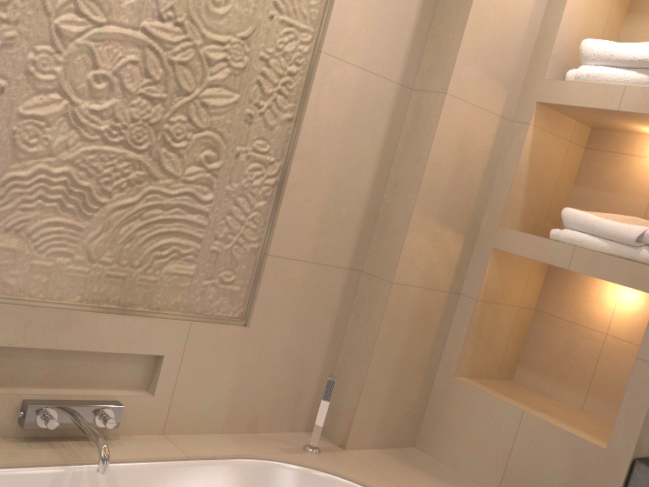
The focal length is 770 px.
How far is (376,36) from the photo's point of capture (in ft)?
8.15

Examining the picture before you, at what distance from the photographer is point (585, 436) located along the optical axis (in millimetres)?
2437

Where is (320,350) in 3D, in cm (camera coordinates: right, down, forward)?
(-1, 37, 265)

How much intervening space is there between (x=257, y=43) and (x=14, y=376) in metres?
1.15

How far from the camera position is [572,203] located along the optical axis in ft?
9.78

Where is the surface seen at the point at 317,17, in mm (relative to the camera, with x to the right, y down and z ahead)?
(-23, -678, 2351)

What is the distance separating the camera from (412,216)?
2.57 meters

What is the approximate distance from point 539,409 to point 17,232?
1.79 m

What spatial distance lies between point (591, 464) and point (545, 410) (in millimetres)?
316

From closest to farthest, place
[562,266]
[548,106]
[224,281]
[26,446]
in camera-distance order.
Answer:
[26,446] → [224,281] → [562,266] → [548,106]

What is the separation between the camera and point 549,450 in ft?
8.15

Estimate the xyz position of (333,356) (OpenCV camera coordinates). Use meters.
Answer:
(0.03, 0.40, 2.70)

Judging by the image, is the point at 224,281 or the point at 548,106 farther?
the point at 548,106

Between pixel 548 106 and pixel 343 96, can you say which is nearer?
pixel 343 96

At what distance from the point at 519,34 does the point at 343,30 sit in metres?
0.68

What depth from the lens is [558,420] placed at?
256 cm

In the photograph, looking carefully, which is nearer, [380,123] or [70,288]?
[70,288]

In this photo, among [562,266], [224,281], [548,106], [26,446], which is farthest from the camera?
[548,106]

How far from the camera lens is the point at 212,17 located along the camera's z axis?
213 cm

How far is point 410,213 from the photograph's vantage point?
2569 millimetres

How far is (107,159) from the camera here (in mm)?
2022

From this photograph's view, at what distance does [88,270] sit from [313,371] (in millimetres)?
925

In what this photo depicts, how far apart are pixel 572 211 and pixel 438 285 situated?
0.51 m
